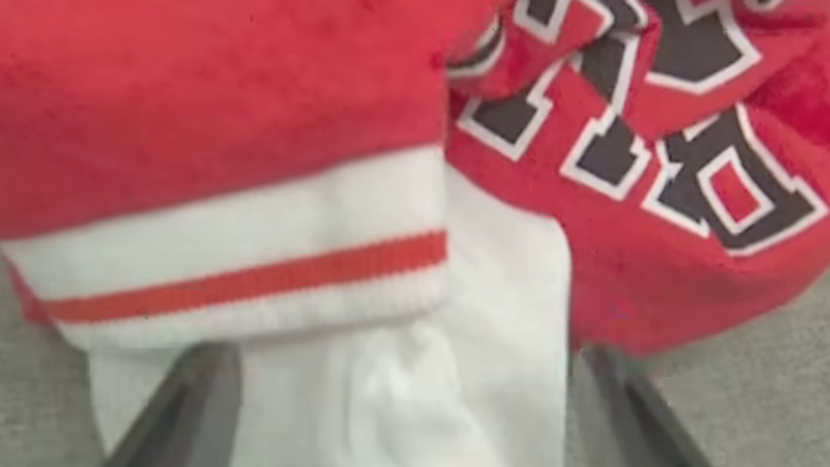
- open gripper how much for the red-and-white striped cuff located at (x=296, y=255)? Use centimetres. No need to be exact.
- 2 centimetres
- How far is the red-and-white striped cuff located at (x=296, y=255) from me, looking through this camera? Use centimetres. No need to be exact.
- 10 centimetres
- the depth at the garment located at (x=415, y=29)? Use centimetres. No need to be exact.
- 10 centimetres
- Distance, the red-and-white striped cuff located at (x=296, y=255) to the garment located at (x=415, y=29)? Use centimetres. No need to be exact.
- 3 centimetres
